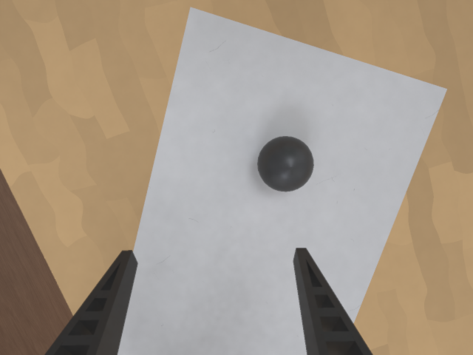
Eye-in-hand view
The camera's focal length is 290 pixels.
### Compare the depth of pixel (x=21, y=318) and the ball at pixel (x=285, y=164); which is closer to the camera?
the ball at pixel (x=285, y=164)

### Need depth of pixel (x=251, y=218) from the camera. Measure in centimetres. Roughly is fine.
25 centimetres

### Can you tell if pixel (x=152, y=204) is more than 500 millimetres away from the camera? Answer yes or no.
no

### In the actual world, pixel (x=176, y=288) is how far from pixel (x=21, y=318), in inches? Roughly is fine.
39 inches

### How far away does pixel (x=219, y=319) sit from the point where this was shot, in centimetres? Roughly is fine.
27 centimetres

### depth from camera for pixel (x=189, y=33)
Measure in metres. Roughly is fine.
0.22 metres

